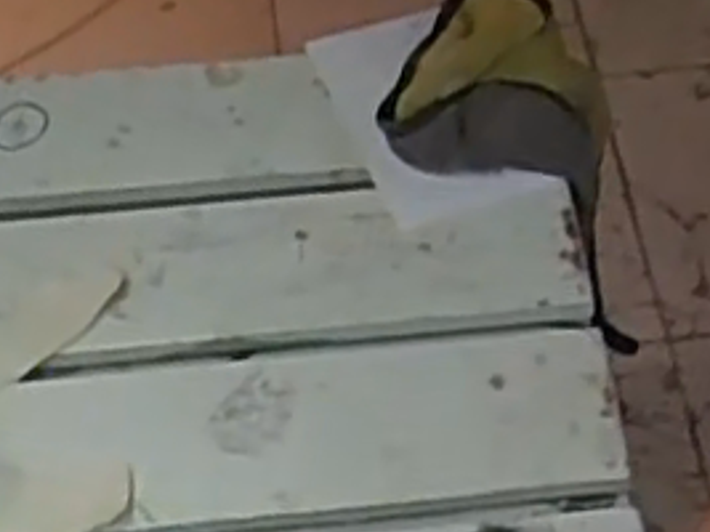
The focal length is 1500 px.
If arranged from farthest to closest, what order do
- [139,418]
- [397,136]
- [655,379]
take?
[655,379], [397,136], [139,418]

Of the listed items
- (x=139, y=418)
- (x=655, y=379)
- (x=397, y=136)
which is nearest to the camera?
(x=139, y=418)

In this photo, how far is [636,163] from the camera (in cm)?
176.6

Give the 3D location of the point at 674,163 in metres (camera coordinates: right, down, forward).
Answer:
(0.378, -0.121, 1.770)

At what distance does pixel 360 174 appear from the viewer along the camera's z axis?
838 mm

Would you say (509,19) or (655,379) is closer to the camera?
(509,19)

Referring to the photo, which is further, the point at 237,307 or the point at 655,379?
the point at 655,379

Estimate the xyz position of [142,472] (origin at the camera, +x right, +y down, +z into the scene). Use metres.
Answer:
(-0.103, 0.100, 0.735)

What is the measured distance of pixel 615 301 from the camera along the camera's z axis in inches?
65.67

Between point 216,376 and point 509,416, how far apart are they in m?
0.150

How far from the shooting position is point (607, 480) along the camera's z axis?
0.730m

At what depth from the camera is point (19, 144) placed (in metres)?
0.855

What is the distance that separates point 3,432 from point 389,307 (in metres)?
0.205

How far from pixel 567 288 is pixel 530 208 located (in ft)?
0.180

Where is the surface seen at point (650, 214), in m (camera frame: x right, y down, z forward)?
(0.341, -0.060, 1.727)

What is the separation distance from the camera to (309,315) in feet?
2.590

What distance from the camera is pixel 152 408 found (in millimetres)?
755

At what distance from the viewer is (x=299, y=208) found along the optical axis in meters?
0.826

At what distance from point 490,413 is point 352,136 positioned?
185 mm

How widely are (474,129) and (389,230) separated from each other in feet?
0.251

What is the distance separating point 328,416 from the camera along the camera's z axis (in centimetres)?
75.4

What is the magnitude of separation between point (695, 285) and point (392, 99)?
36.51 inches

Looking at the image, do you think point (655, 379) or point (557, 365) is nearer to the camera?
point (557, 365)
